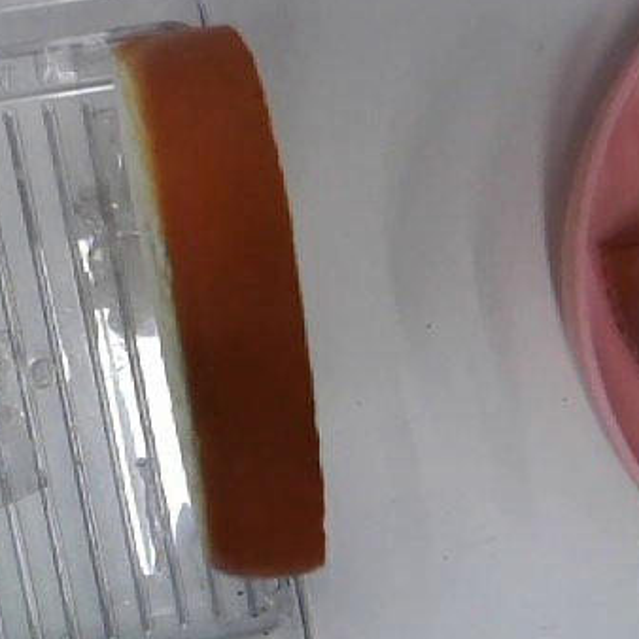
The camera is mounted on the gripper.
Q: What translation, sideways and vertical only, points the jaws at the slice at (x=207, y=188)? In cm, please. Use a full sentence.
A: The sideways and vertical offset from the gripper's axis to the slice at (x=207, y=188) is 1 cm left and 4 cm up.
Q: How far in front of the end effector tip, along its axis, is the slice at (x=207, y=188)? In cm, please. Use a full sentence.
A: Projected onto the approach axis, the distance from the fingertips to the slice at (x=207, y=188) comes to 4 cm.
